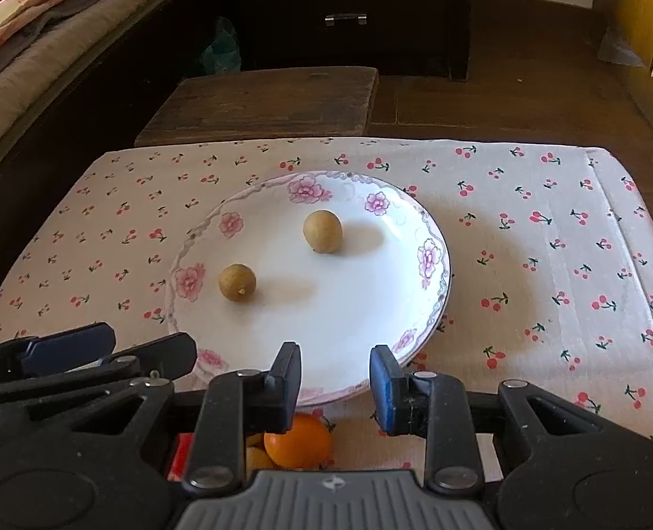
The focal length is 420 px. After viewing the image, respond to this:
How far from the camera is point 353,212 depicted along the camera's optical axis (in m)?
0.314

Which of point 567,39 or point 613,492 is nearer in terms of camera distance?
point 613,492

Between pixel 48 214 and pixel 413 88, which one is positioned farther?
pixel 413 88

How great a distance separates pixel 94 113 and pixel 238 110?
23.1 cm

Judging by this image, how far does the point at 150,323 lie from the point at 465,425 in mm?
267

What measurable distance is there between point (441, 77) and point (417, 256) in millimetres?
795

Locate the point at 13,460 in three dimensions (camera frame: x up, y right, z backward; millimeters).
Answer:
(-33, -53, -50)

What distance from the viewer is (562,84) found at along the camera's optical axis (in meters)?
0.867

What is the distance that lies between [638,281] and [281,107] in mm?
395

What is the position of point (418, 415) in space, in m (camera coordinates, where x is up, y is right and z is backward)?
(-0.037, 0.022, -0.096)

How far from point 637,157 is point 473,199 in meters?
0.686

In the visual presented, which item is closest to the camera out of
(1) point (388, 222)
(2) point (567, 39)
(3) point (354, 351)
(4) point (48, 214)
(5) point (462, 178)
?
(3) point (354, 351)

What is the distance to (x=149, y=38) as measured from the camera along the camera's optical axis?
58.6cm

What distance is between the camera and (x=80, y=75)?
466 millimetres

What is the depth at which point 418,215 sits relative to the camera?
27.9 cm

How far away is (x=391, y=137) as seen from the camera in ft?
2.609

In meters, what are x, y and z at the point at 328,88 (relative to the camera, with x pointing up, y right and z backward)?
(0.209, 0.001, -0.461)

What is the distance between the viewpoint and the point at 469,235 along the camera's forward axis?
301mm

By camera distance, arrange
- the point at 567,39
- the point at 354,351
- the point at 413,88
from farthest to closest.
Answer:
the point at 567,39 > the point at 413,88 > the point at 354,351

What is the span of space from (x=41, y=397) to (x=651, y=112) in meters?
1.140

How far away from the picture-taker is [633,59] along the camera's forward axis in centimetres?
75.6

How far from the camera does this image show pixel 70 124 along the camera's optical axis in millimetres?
452

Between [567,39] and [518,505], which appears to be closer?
[518,505]
